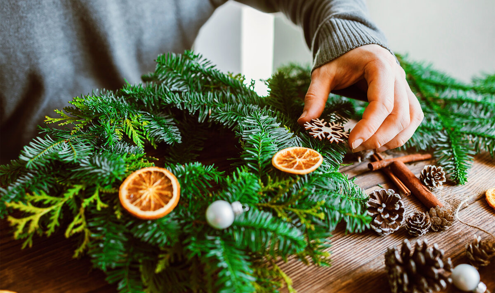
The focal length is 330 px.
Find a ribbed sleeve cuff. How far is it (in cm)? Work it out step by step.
Position in the image: (343, 39)
Edges: (312, 46), (379, 31)
Span in the image = √((379 - 312)² + (46 - 31)²) = 69 px
Actual span ≈ 9.1 cm
Distance from the camera = focal length × actual span / span in the image = 330 × 9.1 / 69 = 43.5 cm
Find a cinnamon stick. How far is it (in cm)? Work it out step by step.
Position in the image: (400, 159)
Edges: (368, 166), (431, 155)
Span in the image = √((431 - 368)² + (166 - 155)²) = 64 px
Actual span ≈ 8.2 cm
Distance from the camera = focal length × actual span / span in the image = 330 × 8.2 / 64 = 42.3 cm
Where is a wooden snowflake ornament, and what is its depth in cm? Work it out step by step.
Position in the image: (327, 130)
Edges: (304, 125), (348, 136)
Span in the image = √((348 - 304)² + (136 - 125)²) = 45 px
Actual span ≈ 5.0 cm
Distance from the camera = focal length × actual span / span in the image = 330 × 5.0 / 45 = 36.7 cm
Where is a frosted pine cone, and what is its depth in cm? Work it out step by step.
Position in the image: (385, 211)
Edges: (382, 188), (388, 234)
Span in the image = √((388 - 382)² + (234 - 188)²) = 46 px
Actual span ≈ 4.7 cm
Distance from the camera = focal length × actual span / span in the image = 330 × 4.7 / 46 = 33.7 cm
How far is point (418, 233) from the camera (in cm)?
32.4
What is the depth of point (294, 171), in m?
0.299
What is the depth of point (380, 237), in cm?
32.5
